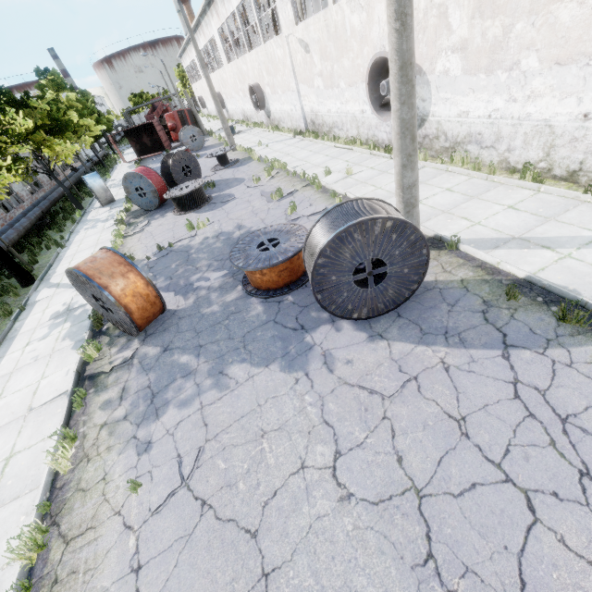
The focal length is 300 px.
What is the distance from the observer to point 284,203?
11.6 m

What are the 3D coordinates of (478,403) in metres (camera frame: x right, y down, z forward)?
(2.49, 1.47, 4.04)

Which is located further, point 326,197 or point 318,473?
point 326,197

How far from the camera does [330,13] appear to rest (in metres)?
12.6

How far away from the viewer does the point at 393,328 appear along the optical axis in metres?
5.41

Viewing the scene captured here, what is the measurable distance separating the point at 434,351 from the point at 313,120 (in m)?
18.1

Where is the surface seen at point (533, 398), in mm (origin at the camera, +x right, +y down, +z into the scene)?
(3130, 1348, 3904)

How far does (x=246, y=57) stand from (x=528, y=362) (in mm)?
29344

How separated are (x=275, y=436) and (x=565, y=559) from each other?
332 cm

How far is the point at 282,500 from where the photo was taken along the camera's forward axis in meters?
3.78

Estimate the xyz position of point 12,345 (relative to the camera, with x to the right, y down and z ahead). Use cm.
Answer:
(-843, 147, 880)

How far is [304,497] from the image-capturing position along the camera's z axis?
12.3 ft

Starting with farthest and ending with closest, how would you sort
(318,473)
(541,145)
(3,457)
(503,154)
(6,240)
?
(6,240) > (503,154) > (541,145) > (3,457) > (318,473)

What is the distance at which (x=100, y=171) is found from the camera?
32.8 m

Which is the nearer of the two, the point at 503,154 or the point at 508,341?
the point at 508,341

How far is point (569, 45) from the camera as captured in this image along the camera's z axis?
6328mm

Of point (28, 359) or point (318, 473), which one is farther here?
point (28, 359)

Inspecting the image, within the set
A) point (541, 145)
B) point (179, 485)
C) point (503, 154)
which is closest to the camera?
point (179, 485)

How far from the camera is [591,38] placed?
235 inches

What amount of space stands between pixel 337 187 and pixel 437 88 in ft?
14.2

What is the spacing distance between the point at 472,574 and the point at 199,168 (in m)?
18.9

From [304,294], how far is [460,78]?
8.18 metres

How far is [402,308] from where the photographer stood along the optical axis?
5.73m
